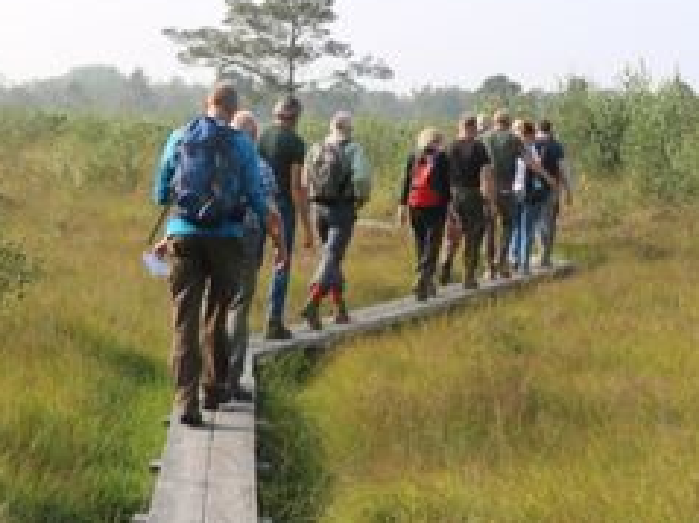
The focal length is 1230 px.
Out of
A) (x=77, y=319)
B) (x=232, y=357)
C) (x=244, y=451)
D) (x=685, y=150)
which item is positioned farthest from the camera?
(x=685, y=150)

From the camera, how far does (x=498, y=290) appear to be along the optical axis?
12083 millimetres

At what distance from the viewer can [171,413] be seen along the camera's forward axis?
7188mm

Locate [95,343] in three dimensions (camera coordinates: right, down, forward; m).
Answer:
(-1.87, 0.60, 8.87)

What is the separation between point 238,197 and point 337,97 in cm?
6133

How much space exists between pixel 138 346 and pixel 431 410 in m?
3.08

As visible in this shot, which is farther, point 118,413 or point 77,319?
point 77,319

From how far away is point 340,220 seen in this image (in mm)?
9778

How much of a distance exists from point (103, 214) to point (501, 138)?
7.72 m

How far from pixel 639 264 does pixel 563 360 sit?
19.8ft

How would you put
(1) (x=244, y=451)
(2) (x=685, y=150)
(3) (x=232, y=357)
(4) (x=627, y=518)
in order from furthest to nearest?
(2) (x=685, y=150)
(3) (x=232, y=357)
(1) (x=244, y=451)
(4) (x=627, y=518)

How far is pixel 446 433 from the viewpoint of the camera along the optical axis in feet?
21.7

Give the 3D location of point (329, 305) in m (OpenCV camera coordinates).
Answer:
(-0.21, 0.41, 11.51)

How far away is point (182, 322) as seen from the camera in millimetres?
6776

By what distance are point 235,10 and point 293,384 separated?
54720 mm

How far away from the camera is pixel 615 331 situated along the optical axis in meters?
9.49

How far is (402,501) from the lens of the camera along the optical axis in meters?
5.53

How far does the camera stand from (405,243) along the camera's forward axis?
16.6m

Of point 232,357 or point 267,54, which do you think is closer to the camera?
point 232,357

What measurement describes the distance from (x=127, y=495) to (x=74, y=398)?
4.54ft

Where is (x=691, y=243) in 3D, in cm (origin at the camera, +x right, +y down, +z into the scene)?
(445, -24, 1630)

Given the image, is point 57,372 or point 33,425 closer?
point 33,425

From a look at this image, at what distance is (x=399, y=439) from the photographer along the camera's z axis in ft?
21.7
